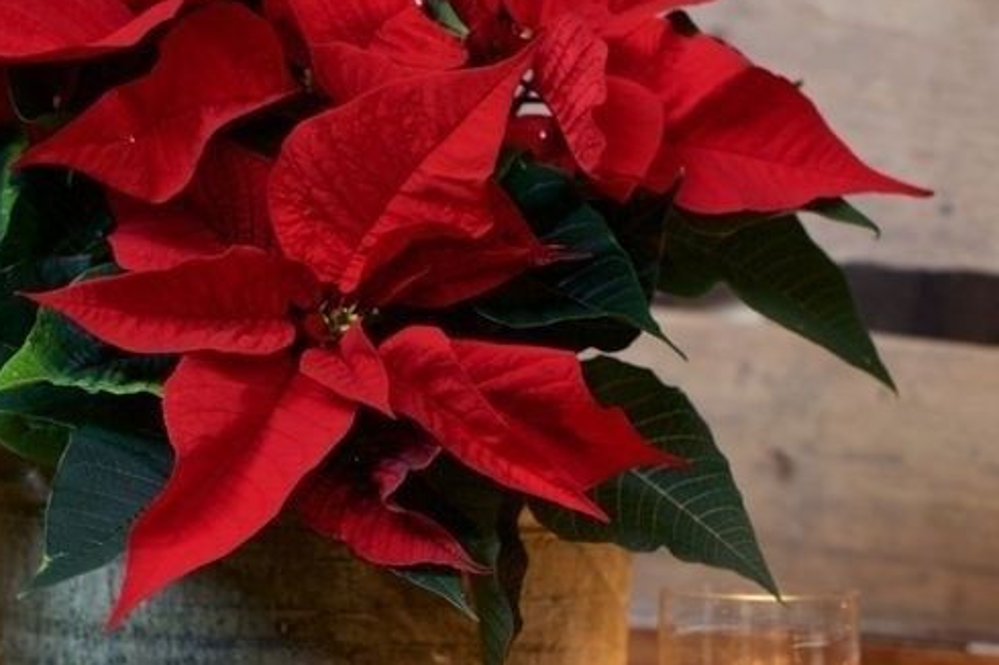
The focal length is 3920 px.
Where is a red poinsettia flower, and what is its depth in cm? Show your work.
Position in the image: (343, 327)
Endpoints: (131, 533), (518, 215)
Apparent span = √((518 - 131)² + (533 - 215)²) = 501 px
True span ≈ 17.0 cm
Depth = focal length · true span / apparent span = 3920 · 17.0 / 501 = 133.0 cm
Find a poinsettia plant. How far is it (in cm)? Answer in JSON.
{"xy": [255, 215], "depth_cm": 137.8}
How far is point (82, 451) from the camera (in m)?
1.364
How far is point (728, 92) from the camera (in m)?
1.427
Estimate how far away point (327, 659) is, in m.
1.418
